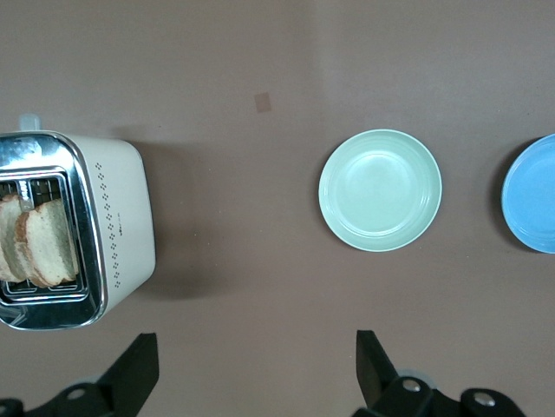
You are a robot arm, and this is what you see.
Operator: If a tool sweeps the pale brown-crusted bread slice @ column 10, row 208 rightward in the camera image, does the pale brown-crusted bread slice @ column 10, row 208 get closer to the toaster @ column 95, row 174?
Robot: yes
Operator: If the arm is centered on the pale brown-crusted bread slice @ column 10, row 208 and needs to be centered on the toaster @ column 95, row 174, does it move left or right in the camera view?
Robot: right
